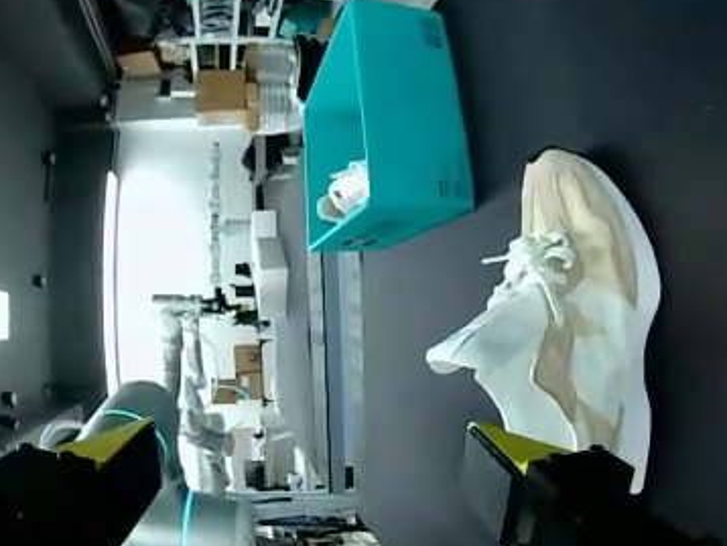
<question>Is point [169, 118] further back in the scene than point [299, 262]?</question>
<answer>Yes.</answer>
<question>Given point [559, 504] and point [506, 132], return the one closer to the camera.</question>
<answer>point [559, 504]</answer>
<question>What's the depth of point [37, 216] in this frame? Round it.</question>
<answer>That's 380 cm.</answer>
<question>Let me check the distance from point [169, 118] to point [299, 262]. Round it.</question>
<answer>approx 393 cm</answer>
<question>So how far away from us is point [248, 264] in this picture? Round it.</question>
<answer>Close to 410 cm.</answer>
